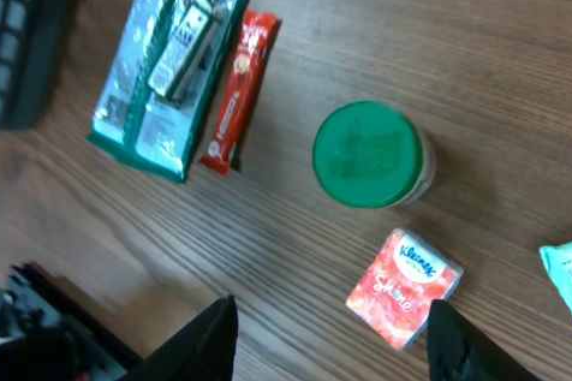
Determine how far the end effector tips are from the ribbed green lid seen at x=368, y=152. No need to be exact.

The gap is 148 millimetres.

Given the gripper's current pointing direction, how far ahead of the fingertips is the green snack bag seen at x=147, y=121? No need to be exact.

313 millimetres.

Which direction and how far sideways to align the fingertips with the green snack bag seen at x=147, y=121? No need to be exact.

About 192 millimetres left, I think.

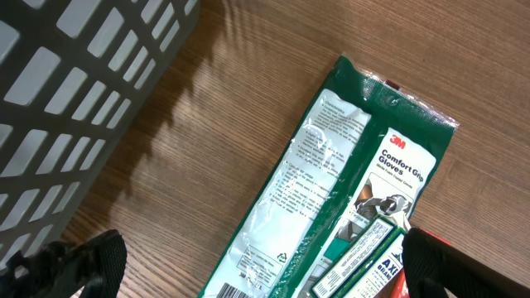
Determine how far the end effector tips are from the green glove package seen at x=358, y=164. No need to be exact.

The gap is 168 millimetres.

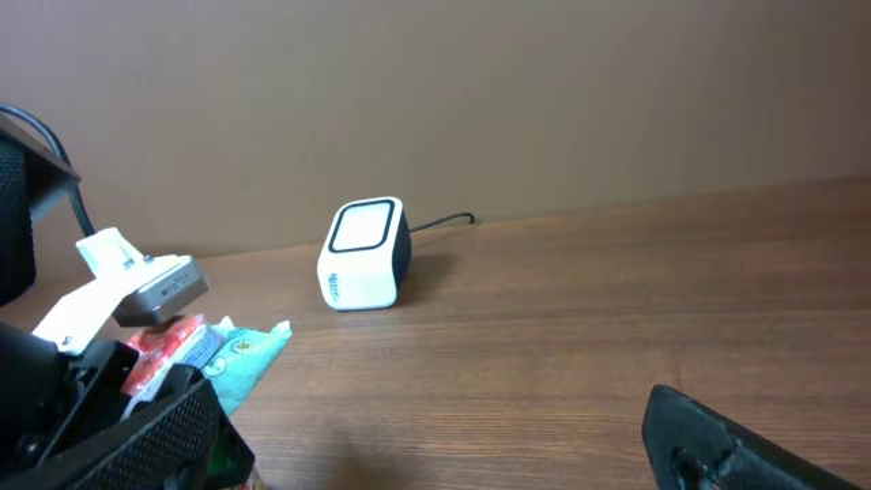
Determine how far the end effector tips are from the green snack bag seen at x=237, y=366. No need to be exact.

The gap is 203 millimetres.

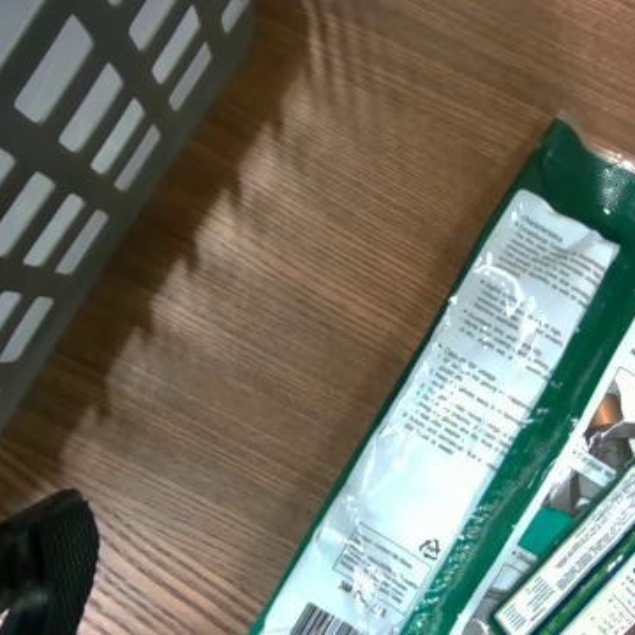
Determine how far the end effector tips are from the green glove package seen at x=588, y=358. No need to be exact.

The gap is 166 millimetres.

